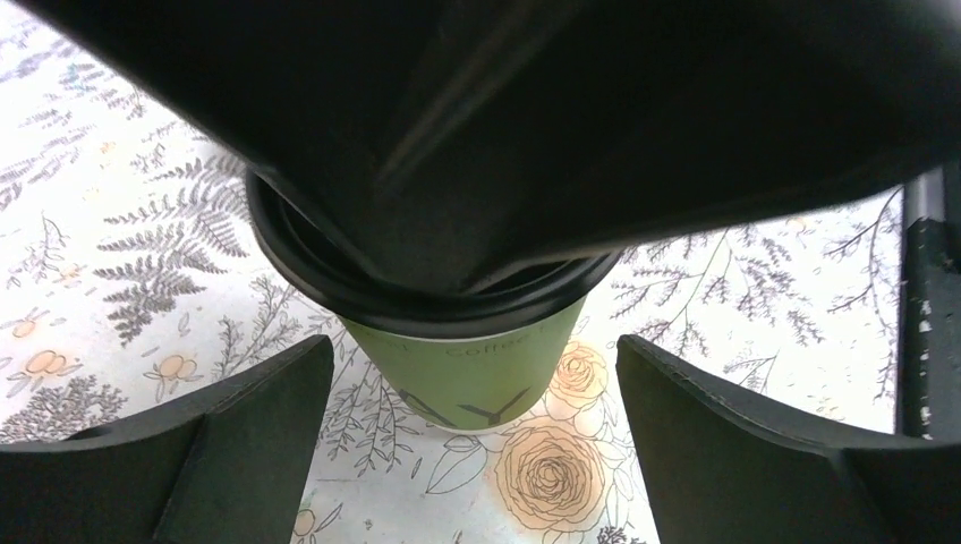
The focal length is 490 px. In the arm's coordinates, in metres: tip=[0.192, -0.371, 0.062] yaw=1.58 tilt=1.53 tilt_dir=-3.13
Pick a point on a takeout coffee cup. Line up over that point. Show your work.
Takeout coffee cup: at (465, 350)
Where the gripper would land: (482, 407)
Offset right in the picture ≈ 0.000 m
Offset up in the picture ≈ -0.026 m (as if seen from straight overhead; perspective puts the point's pixel above the landing spot)
Picture right, in the arm's axes = (cos(yaw), sin(yaw)) = (cos(1.58), sin(1.58)) = (-0.009, 1.000)
Picture up, in the arm's axes = (-sin(yaw), cos(yaw)) = (-1.000, -0.009)
Move = offset right · picture right + offset up · picture up = 0.000 · (-0.009, 1.000) + (-0.026) · (-1.000, -0.009) = (0.026, 0.000) m
New position = tip + move = (0.192, -0.371) + (0.026, 0.000) = (0.218, -0.371) m
Distance to move = √(0.026² + 0.000²) = 0.026 m
Lined up to begin with (within 0.02 m)? 0.026 ≥ 0.02, so no
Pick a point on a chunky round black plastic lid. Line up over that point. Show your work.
Chunky round black plastic lid: at (542, 289)
Where the gripper would land: (482, 407)
Offset right in the picture ≈ 0.015 m
Offset up in the picture ≈ -0.023 m (as if seen from straight overhead; perspective puts the point's pixel above the landing spot)
Picture right, in the arm's axes = (cos(yaw), sin(yaw)) = (cos(1.58), sin(1.58)) = (-0.009, 1.000)
Picture up, in the arm's axes = (-sin(yaw), cos(yaw)) = (-1.000, -0.009)
Move = offset right · picture right + offset up · picture up = 0.015 · (-0.009, 1.000) + (-0.023) · (-1.000, -0.009) = (0.023, 0.015) m
New position = tip + move = (0.192, -0.371) + (0.023, 0.015) = (0.215, -0.356) m
Distance to move = √(0.023² + 0.015²) = 0.027 m
Lined up to begin with (within 0.02 m)? 0.027 ≥ 0.02, so no
